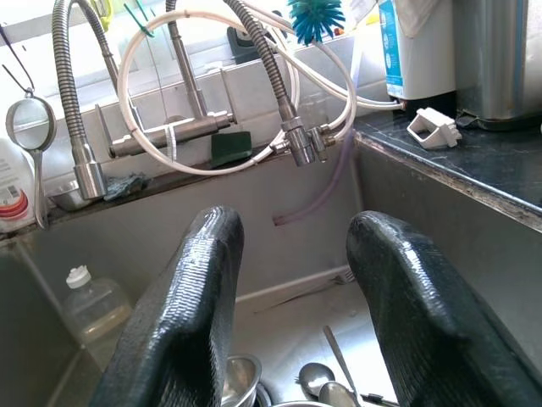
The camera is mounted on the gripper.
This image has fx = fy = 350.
From the camera, how far is point (293,368)? I need it in metres. Number only.
0.414
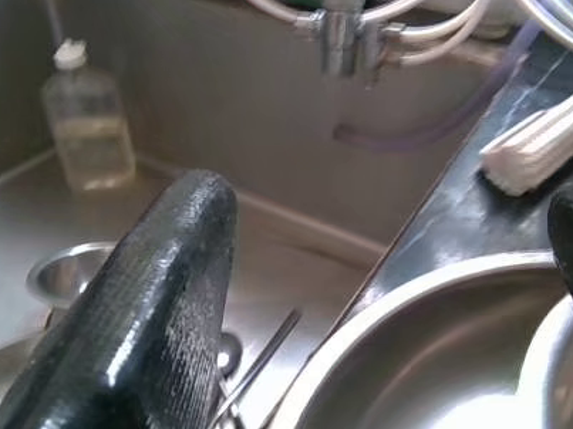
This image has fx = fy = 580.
From the camera, how far is point (188,296)? I need it in metres. Number only.
0.069
